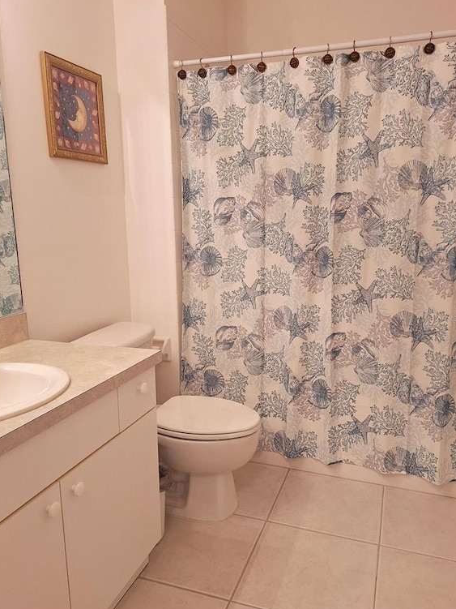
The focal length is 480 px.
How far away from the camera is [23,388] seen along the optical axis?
134 centimetres

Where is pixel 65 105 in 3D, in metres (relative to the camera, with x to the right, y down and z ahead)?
(-0.63, -0.77, 1.87)

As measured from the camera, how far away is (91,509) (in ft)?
4.24

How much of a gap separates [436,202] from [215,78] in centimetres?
109

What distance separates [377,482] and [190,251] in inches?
55.0

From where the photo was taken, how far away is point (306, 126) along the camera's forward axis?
204 cm

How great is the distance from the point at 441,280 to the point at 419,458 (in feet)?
2.61

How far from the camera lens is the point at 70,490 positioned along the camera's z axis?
120 centimetres

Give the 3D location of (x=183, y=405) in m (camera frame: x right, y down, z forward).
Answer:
(-0.19, 0.44, 2.07)

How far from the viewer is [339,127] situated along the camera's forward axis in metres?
2.01

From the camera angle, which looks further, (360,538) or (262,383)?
(262,383)

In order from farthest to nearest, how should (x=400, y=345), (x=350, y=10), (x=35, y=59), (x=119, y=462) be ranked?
(x=350, y=10)
(x=400, y=345)
(x=35, y=59)
(x=119, y=462)

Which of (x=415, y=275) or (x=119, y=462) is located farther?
(x=415, y=275)

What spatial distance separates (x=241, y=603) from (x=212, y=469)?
481mm

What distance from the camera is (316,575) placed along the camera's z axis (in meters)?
1.67

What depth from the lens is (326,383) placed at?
220 centimetres

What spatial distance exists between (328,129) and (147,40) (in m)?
0.91

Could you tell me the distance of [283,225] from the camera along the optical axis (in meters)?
2.16

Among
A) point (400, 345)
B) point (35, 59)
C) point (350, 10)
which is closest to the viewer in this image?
point (35, 59)

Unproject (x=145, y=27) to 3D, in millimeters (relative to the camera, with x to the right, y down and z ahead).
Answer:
(-366, -1226, 2163)

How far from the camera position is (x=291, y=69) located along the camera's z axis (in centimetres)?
204

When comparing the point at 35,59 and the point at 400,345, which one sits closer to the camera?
the point at 35,59

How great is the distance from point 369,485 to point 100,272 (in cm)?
158
